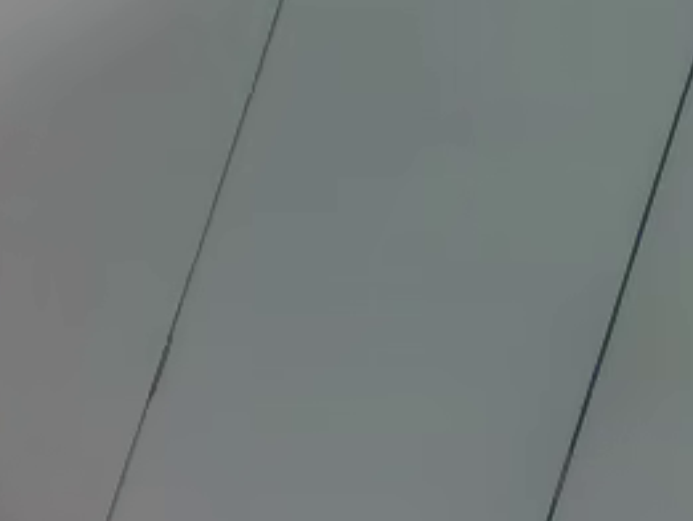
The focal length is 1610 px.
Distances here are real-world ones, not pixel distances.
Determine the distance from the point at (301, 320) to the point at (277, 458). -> Around 10 cm
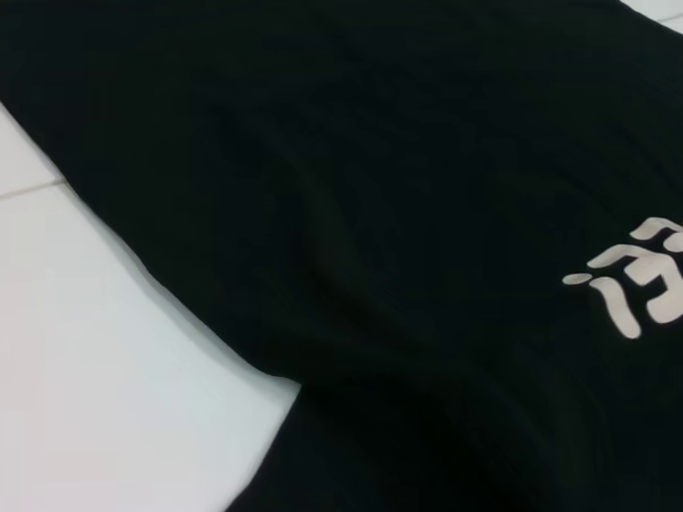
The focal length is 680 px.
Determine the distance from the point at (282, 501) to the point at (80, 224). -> Around 18 cm
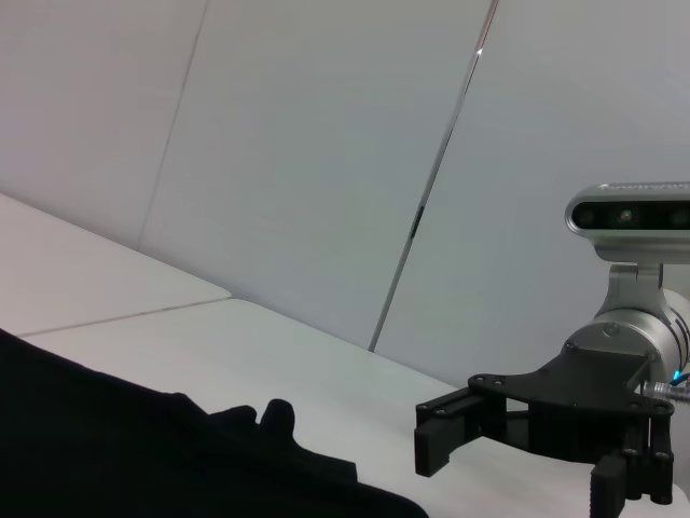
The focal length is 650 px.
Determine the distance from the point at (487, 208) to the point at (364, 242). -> Around 16 cm
